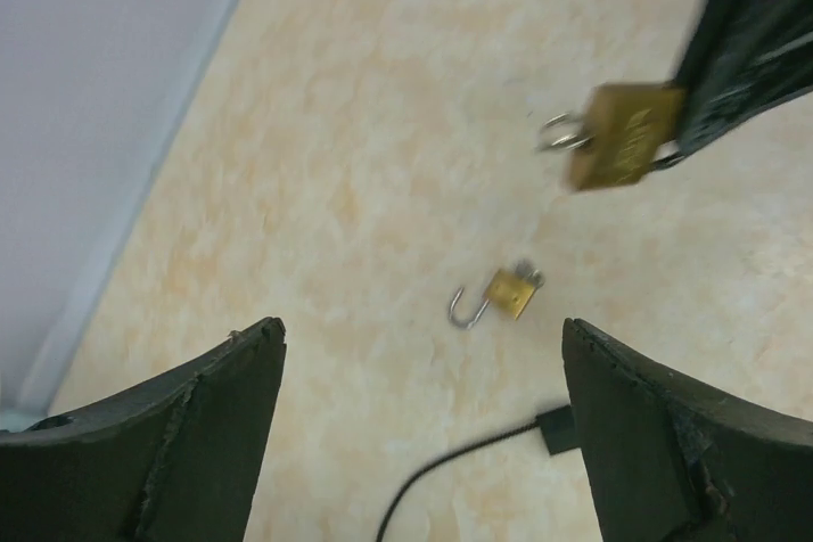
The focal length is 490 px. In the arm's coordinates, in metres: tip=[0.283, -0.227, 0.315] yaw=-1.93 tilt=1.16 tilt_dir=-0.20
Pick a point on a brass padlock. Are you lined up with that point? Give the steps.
Brass padlock: pixel (626, 121)
Going straight down, the gripper lands at: (543, 377)
Offset right in the picture ≈ 0.065 m
Offset up in the picture ≈ 0.066 m
Picture right, in the arm's axes = (cos(yaw), sin(yaw)) = (cos(-1.93), sin(-1.93)) = (-0.352, -0.936)
Picture up, in the arm's axes = (-sin(yaw), cos(yaw)) = (0.936, -0.352)
Move = offset right · picture right + offset up · picture up = 0.065 · (-0.352, -0.936) + 0.066 · (0.936, -0.352) = (0.039, -0.084) m
Target = tip + move = (0.283, -0.227) + (0.039, -0.084) = (0.322, -0.311) m
Distance to move = √(0.039² + (-0.084)²) = 0.093 m
Lined up (within 0.02 m)? 0.093 ≥ 0.02, so no
